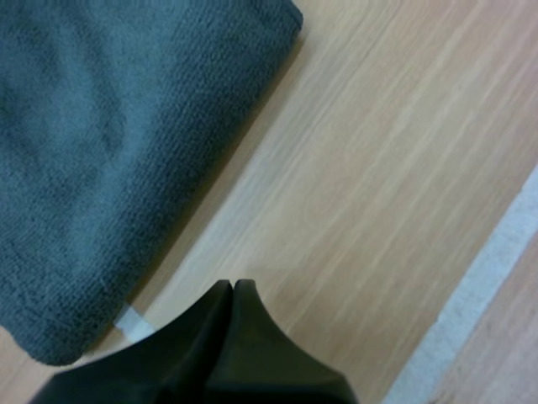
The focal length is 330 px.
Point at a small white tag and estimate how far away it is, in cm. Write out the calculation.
Pixel: (134, 322)
Edges: (123, 334), (141, 316)
Size in the image = √((141 − 123)² + (334 − 316)²) = 25 px
Physical size ≈ 1.2 cm
Depth = focal length × physical size / size in the image = 330 × 1.2 / 25 = 15.8 cm
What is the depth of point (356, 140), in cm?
13.9
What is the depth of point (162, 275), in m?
0.151
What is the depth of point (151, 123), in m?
0.143
